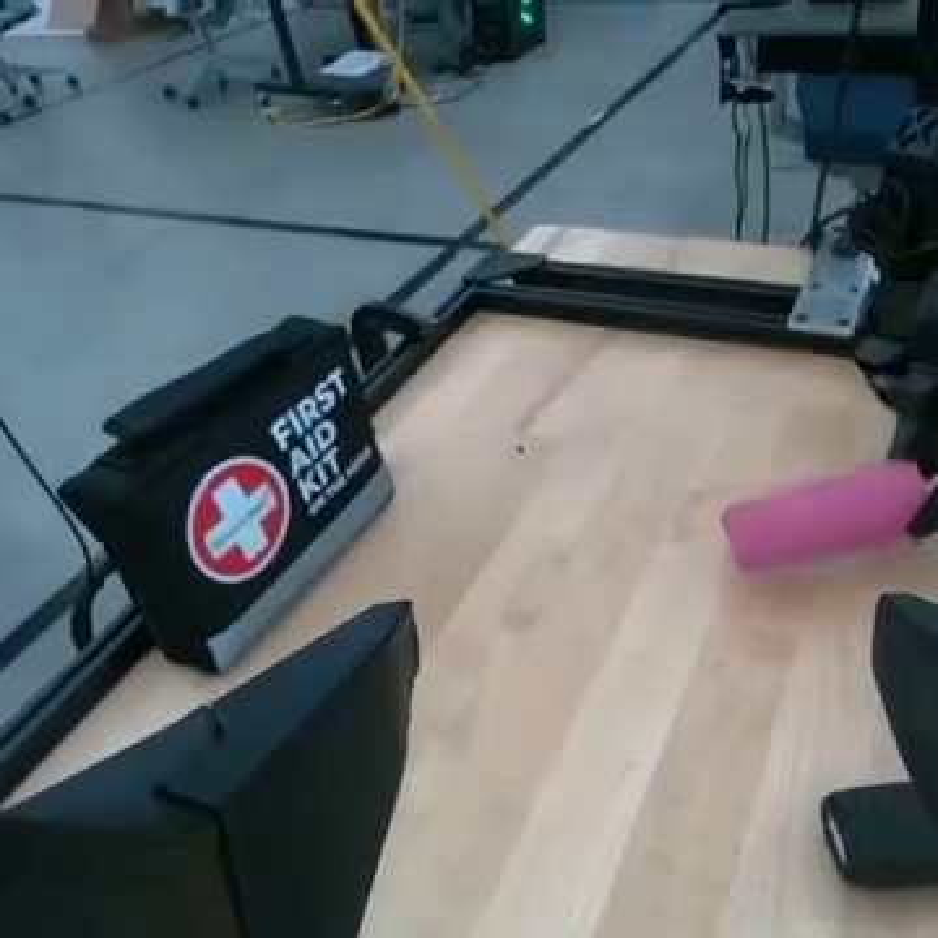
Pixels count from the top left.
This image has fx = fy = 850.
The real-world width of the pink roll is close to 4.1 cm.
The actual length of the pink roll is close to 10.7 cm.
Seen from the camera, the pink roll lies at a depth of 45.4 cm.
